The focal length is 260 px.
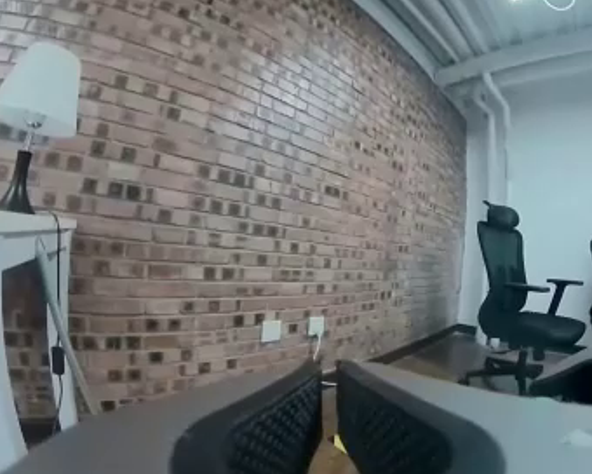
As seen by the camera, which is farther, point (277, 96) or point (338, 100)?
point (338, 100)

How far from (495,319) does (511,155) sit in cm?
170.7

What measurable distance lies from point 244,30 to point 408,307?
6.335 ft

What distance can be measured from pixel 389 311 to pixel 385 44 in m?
1.873

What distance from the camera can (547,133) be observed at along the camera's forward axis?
1.711 meters

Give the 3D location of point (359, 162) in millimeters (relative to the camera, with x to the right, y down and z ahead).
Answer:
(351, -416, 1402)

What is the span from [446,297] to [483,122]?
6.490 feet

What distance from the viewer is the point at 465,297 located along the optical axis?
2347mm

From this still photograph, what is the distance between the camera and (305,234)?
3.938 ft

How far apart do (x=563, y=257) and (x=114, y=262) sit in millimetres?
2979

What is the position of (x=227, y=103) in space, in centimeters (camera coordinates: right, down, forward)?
(-27.5, -51.6, 95.1)

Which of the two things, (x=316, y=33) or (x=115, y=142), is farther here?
(x=316, y=33)

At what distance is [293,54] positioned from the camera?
3.654ft

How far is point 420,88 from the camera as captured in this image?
183.1 centimetres

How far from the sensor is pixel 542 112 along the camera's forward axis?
1.737m

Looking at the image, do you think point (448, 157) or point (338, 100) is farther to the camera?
point (448, 157)

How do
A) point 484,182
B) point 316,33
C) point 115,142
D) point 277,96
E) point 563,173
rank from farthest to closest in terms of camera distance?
point 484,182 → point 563,173 → point 316,33 → point 277,96 → point 115,142

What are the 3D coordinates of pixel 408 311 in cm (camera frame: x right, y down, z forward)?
(80.8, 54.6, 176.4)

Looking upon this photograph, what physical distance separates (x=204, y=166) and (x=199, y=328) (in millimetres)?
590

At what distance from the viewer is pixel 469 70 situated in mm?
1741

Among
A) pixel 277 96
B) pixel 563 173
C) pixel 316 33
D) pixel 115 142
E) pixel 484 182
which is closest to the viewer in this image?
pixel 115 142

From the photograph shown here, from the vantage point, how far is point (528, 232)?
1.837 meters

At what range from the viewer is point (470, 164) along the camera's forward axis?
7.963 ft
